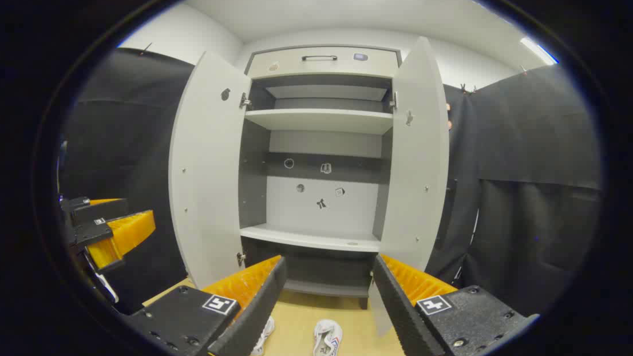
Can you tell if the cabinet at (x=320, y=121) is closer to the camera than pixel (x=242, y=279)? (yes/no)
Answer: no
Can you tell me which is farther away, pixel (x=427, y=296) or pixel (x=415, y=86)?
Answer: pixel (x=415, y=86)
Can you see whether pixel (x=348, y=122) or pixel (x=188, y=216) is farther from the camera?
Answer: pixel (x=348, y=122)
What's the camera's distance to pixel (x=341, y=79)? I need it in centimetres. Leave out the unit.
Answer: 53.5
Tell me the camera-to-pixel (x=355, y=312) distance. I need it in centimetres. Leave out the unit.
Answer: 47.7
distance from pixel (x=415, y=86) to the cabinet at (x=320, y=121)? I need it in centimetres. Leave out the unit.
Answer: 36.8
